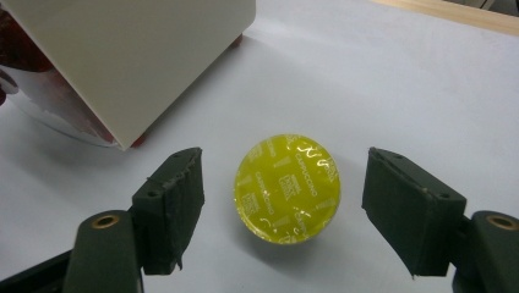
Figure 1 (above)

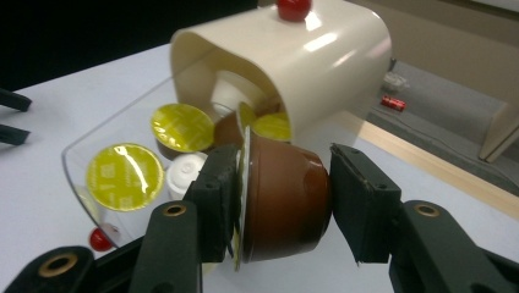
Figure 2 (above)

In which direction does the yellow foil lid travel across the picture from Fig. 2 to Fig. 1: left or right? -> right
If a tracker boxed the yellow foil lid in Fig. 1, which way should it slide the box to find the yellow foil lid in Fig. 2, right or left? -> left
